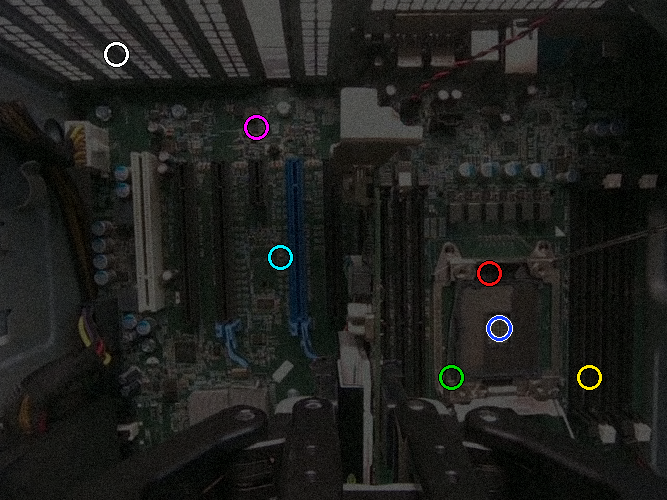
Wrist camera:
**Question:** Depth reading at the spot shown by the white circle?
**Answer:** That's 18.3 centimetres.

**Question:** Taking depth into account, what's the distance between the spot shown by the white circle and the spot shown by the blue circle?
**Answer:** Around 24.4 centimetres, point to point.

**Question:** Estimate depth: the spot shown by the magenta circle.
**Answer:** Looks like 23.0 centimetres.

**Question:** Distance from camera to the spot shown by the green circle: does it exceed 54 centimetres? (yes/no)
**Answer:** no

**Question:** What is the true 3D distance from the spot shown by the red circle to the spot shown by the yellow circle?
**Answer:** They're about 8.8 centimetres apart.

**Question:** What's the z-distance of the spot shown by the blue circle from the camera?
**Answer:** About 24.0 centimetres from the camera.

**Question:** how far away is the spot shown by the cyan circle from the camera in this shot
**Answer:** Depth: 23.4 centimetres.

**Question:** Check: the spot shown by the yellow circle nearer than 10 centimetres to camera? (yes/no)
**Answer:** no

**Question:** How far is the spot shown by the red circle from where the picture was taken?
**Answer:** Roughly 23.7 centimetres from the viewpoint.

